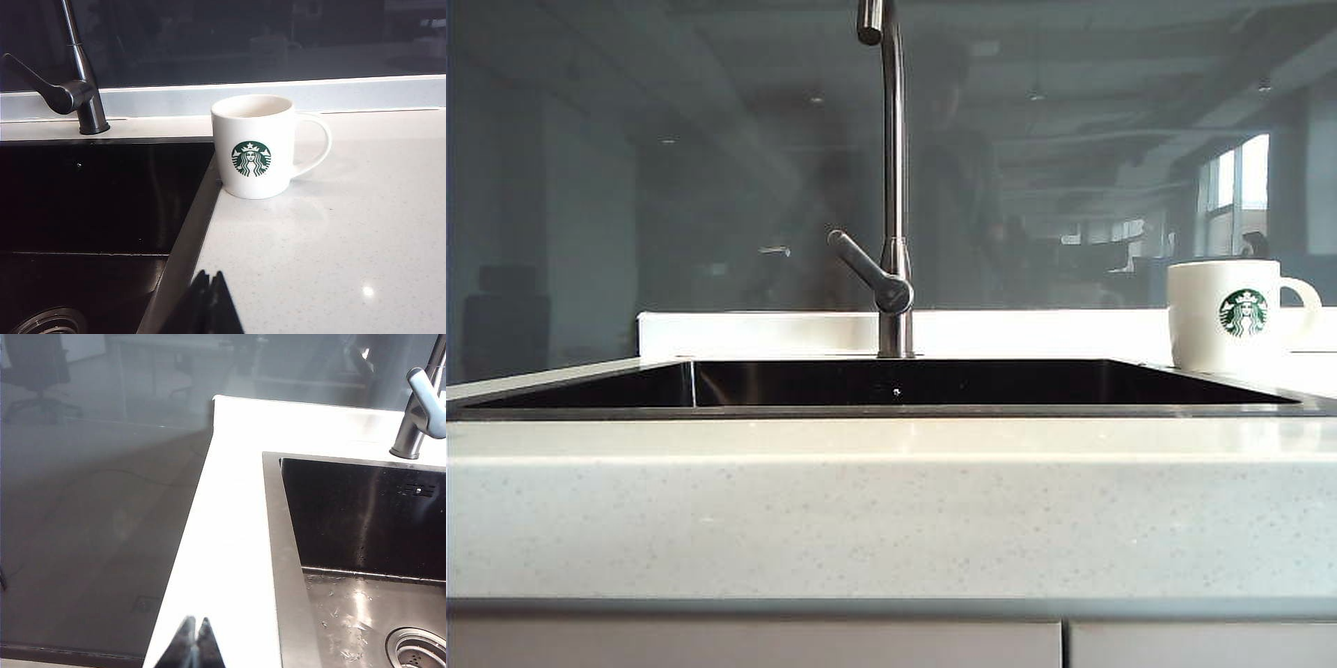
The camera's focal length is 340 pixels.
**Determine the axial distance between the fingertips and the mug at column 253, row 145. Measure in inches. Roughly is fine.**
8 in forward.

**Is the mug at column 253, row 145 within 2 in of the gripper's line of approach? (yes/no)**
no

